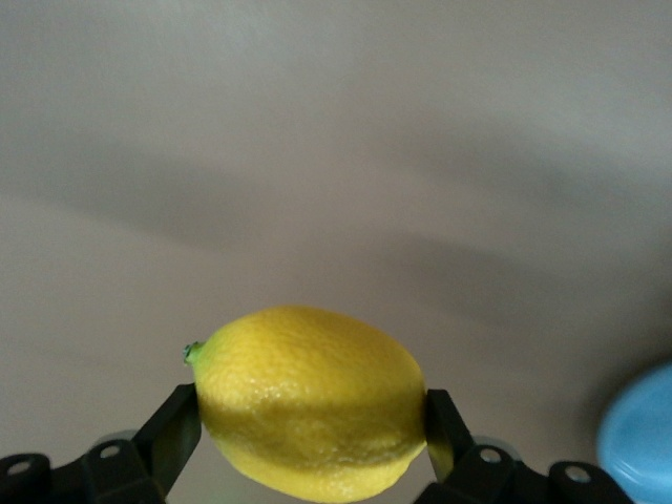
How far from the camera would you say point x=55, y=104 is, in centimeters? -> 31.9
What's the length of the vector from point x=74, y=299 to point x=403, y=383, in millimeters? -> 373
